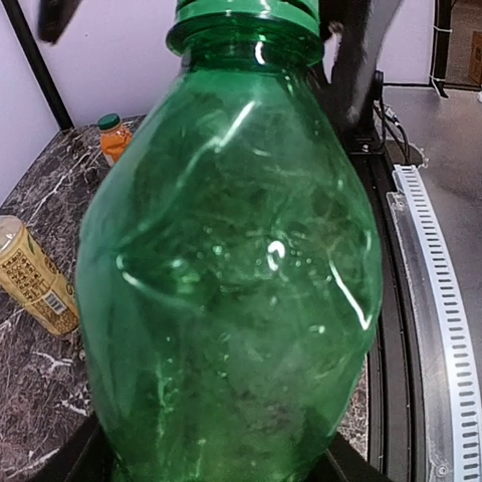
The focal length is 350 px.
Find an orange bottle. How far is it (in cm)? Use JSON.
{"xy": [115, 135], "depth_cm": 57.4}
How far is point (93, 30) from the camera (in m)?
0.732
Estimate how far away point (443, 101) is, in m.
0.592
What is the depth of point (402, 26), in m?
0.573
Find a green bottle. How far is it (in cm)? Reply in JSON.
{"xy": [229, 276], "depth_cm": 4.9}
